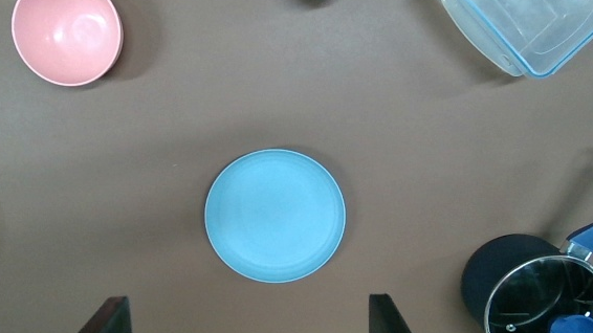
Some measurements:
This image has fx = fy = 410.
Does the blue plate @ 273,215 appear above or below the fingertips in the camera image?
above
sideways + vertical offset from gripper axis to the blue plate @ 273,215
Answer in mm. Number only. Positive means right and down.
[9, 81]
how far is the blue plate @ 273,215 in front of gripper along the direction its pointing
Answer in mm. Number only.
427
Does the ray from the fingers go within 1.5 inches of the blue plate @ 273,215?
no
